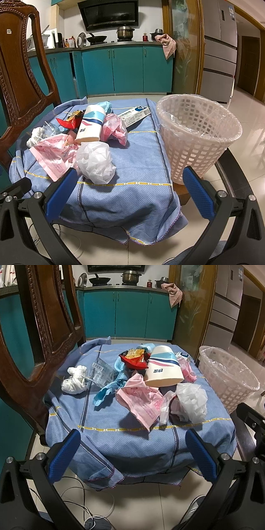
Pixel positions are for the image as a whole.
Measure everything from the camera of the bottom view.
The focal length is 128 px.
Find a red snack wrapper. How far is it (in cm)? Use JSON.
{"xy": [135, 358], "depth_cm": 27.6}
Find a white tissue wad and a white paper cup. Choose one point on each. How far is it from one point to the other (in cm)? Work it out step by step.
White tissue wad: at (75, 382), depth ~ 24.5 cm
White paper cup: at (163, 368), depth ~ 25.5 cm
Offset in the image plane ~ 18.4 cm
Depth offset = 25.5 - 24.5 = 1.0 cm
Total distance = sqrt(offset in the image plane**2 + depth offset**2) = sqrt(18.4**2 + 1.0**2) = 18.4 cm
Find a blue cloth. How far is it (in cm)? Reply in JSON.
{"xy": [129, 438], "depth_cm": 19.9}
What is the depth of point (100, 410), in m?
0.241
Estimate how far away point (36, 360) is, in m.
0.183
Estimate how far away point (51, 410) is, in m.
0.194
